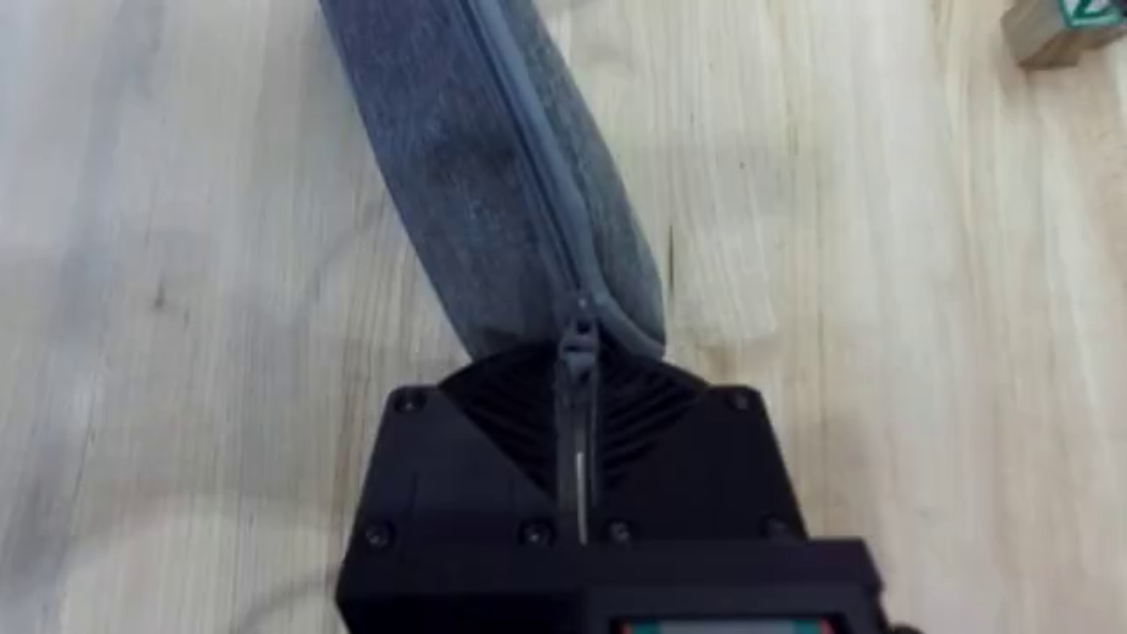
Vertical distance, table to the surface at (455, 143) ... 3.3 inches.
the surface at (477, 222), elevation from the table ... 3.1 inches.
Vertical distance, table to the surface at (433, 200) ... 2.5 inches.
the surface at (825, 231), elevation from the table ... 0.0 inches.
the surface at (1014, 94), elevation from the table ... 0.0 inches.
